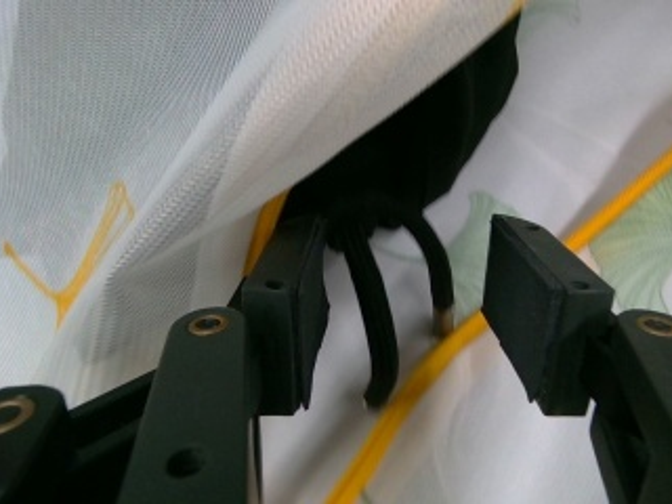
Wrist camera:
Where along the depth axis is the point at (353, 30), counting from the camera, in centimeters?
8.3 centimeters
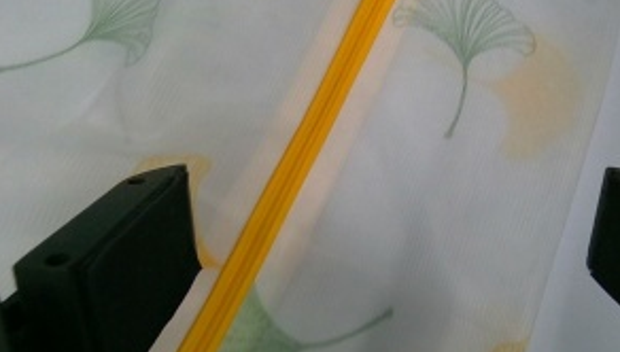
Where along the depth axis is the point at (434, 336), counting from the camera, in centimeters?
14.3 centimeters
